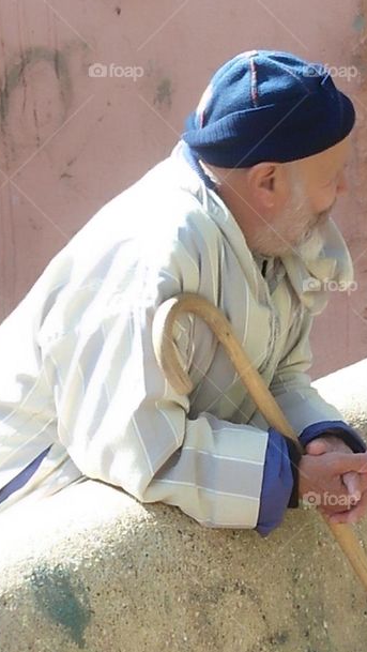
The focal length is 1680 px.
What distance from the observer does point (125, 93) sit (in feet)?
18.9

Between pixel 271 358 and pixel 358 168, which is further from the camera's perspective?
pixel 358 168

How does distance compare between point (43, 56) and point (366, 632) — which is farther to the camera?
point (43, 56)

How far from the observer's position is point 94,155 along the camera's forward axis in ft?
19.3

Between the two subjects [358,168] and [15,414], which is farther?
[358,168]

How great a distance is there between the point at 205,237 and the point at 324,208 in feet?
0.80

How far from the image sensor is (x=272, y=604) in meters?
2.71

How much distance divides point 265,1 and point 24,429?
2879 millimetres

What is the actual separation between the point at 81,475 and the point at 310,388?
1.54 feet

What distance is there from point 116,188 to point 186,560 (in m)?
3.44

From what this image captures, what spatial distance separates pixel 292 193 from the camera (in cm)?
269

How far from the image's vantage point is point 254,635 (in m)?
2.65

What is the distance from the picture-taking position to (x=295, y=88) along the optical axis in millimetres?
2620

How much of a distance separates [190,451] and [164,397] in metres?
0.10

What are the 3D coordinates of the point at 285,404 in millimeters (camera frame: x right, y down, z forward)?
(174, 134, 2875)

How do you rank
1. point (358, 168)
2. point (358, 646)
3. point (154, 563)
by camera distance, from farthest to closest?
point (358, 168), point (358, 646), point (154, 563)

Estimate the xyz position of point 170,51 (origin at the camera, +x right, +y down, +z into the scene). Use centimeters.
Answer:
(-4, -90, 560)

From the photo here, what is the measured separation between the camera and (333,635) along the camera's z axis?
9.39ft

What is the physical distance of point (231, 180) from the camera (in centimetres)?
267

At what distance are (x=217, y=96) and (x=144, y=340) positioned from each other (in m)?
0.45

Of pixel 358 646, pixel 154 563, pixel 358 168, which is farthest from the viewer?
pixel 358 168

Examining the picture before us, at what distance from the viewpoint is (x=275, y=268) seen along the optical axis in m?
2.81

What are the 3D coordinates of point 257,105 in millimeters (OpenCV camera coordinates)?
(114, -338, 2616)
